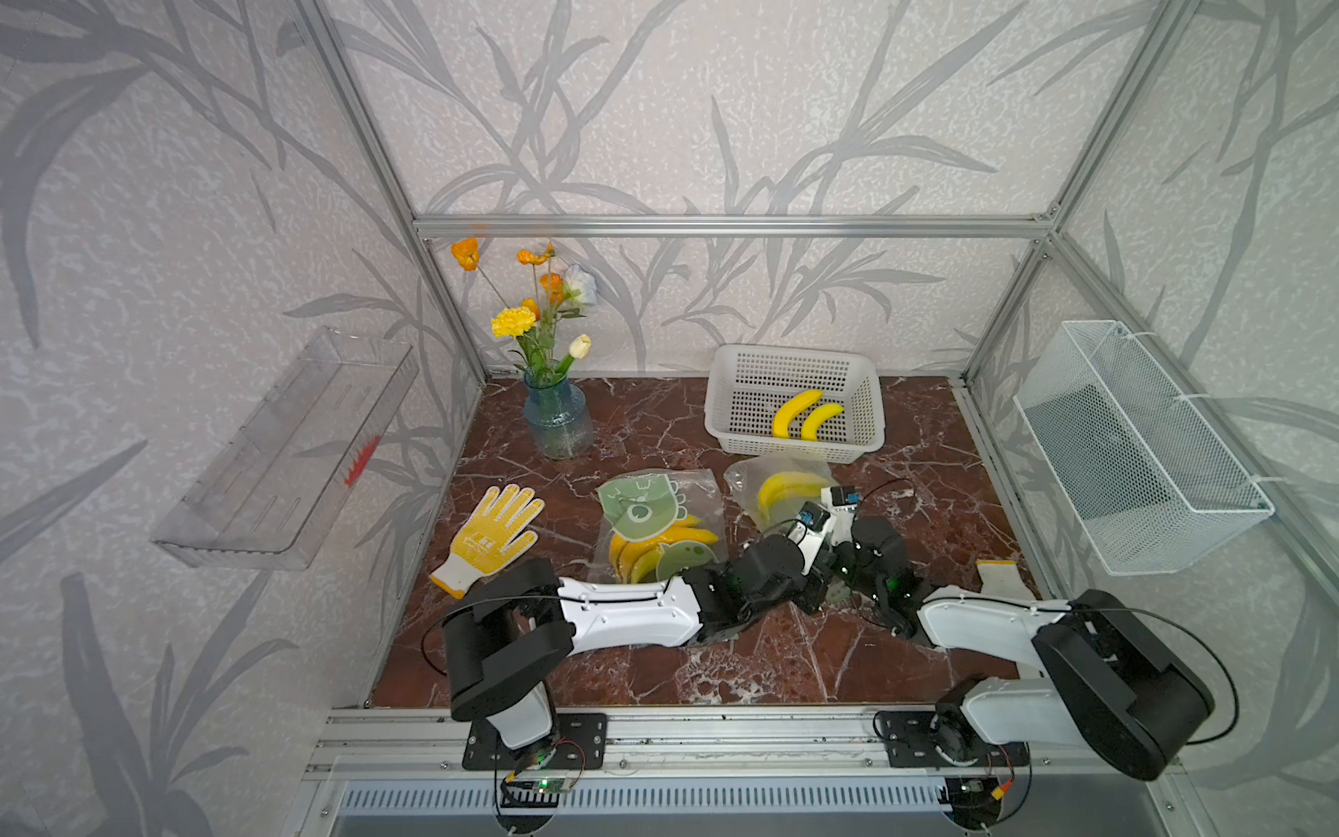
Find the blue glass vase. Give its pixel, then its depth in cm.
(557, 418), 100.3 cm
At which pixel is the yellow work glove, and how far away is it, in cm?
(496, 534), 95.8 cm
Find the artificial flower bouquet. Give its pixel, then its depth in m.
(533, 324), 0.879 m
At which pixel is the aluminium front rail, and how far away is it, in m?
(354, 741), 0.760 m
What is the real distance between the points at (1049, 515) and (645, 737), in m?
0.858
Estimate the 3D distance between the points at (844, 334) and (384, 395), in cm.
92.6
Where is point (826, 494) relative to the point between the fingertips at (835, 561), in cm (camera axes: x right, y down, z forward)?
-0.5, -9.6, 3.5
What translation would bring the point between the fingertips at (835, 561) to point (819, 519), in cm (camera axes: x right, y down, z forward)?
-4.7, -8.3, -10.3
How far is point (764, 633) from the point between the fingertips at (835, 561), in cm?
18.7
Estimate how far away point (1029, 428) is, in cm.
87.6
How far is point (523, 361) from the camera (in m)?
0.928
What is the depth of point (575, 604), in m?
0.475
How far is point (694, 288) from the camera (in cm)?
109.1
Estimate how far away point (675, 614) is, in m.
0.554
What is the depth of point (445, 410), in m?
1.127
